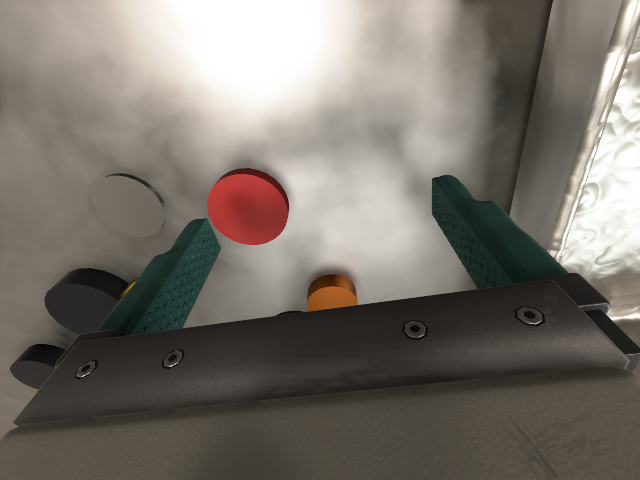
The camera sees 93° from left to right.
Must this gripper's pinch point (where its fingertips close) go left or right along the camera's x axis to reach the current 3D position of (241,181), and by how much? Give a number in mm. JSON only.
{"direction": "left", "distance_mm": 47}

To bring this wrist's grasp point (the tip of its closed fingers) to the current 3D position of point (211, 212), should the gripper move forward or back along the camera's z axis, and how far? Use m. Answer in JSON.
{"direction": "forward", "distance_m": 0.044}

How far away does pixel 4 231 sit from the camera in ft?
0.716

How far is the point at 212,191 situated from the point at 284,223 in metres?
0.049

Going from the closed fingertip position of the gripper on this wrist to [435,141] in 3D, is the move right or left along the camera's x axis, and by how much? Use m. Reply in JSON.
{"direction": "right", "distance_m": 0.069}

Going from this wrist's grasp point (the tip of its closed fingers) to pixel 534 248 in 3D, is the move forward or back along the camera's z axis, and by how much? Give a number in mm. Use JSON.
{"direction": "back", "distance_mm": 65}

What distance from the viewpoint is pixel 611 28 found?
102 millimetres

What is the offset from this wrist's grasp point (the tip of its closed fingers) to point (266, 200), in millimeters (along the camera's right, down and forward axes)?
(-33, -13, 39)

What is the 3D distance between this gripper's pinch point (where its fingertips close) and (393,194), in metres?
0.070

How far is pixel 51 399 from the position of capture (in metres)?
0.062

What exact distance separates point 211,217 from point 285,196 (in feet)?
0.167

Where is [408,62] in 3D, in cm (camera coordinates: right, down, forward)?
(4.6, -9.2, 15.7)

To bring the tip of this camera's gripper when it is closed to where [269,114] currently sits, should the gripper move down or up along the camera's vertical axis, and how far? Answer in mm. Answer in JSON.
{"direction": "up", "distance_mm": 59}

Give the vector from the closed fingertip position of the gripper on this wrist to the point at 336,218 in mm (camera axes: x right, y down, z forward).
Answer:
(12, -3, 57)

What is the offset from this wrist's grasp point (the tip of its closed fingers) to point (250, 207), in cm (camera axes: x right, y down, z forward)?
(-4.4, -0.9, 4.1)

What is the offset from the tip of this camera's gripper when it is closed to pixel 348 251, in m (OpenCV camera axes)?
(0.022, 0.021, 0.072)

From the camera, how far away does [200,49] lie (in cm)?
15.5

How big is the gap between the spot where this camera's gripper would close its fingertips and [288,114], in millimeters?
65

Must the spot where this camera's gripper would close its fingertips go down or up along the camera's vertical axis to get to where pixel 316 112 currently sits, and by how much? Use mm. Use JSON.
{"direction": "up", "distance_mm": 60}

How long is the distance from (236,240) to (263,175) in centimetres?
5.1
